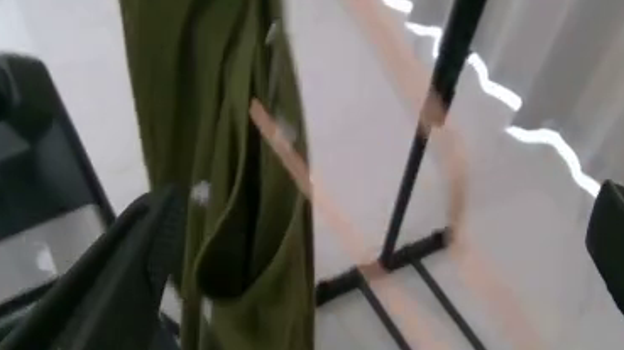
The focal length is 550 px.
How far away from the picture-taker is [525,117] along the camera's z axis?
5.074 feet

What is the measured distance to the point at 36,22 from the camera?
5.690 feet

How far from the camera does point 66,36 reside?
1.70m

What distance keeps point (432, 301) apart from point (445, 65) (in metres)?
0.59

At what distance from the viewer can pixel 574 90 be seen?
1437 millimetres

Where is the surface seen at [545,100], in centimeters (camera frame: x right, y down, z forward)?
(64.9, -20.7, 149.5)

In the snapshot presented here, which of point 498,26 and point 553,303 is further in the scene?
point 498,26

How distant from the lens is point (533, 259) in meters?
1.29

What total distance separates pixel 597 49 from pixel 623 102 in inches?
5.75

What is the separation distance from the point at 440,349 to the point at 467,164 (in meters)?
0.56

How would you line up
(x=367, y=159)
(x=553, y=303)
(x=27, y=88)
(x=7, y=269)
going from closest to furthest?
(x=7, y=269)
(x=27, y=88)
(x=553, y=303)
(x=367, y=159)

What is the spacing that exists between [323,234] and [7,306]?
948 millimetres

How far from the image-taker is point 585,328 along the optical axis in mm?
1168

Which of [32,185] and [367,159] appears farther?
[367,159]

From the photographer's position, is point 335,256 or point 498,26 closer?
point 335,256

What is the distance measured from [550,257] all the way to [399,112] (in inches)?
23.03

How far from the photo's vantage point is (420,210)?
1362mm

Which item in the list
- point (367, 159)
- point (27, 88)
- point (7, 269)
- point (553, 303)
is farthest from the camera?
point (367, 159)

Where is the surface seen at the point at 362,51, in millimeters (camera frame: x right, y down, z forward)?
(165, -391, 1765)

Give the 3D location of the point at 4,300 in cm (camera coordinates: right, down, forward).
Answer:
(-20.8, 8.5, 37.6)

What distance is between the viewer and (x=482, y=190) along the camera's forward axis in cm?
142.2

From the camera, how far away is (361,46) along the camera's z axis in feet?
5.85

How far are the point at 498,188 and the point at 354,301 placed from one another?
1.756ft
